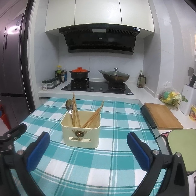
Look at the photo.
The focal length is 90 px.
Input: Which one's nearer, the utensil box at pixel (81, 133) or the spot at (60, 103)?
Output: The utensil box at pixel (81, 133) is the nearer one.
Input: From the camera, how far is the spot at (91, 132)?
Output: It's 13.3 inches away.
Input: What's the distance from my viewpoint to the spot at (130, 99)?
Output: It's roughly 31.8 inches from the lens.
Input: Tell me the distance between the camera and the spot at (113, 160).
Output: The depth is 12.7 inches.
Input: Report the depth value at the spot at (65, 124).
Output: It's roughly 15.4 inches from the lens.
